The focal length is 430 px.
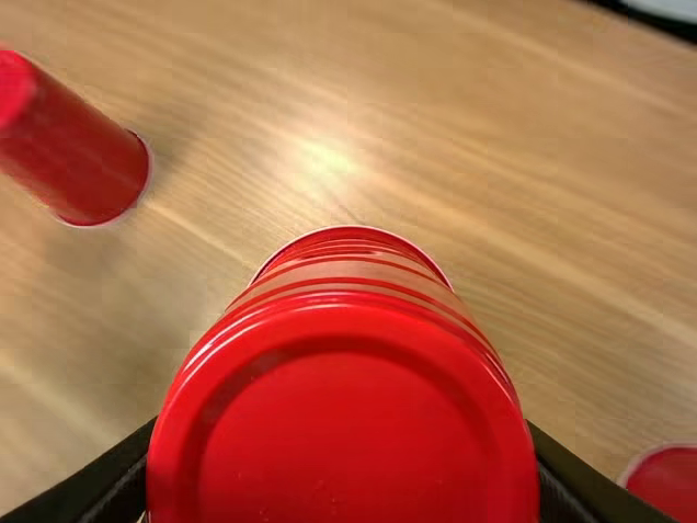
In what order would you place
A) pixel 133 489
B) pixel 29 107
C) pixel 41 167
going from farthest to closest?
pixel 41 167 > pixel 29 107 > pixel 133 489

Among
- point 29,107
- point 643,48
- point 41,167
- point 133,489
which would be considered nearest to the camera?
point 133,489

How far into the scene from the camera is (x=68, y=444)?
30.3 cm

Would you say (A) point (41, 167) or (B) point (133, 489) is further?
(A) point (41, 167)

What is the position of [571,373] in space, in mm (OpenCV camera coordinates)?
(159, 80, 303)

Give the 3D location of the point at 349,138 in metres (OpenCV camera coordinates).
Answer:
(0.000, -0.103, 0.357)

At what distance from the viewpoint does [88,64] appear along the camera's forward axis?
15.26 inches

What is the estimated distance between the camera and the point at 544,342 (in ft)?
1.015

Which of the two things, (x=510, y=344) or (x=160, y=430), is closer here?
(x=160, y=430)

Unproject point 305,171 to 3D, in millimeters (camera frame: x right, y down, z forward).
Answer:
(-36, -74, 351)

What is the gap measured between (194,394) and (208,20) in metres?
0.425

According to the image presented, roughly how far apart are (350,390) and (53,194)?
326 mm

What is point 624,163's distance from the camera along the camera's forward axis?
342 mm

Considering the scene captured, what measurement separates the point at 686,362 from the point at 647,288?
56mm

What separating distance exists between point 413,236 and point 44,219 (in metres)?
0.307

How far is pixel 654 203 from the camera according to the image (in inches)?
13.10

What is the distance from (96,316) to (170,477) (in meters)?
0.308

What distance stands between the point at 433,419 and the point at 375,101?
0.339 meters

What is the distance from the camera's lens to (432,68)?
0.371 meters

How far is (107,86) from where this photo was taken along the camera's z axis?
0.381 metres

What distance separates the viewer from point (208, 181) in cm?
35.3

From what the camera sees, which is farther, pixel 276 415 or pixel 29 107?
pixel 29 107

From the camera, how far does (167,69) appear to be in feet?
1.255
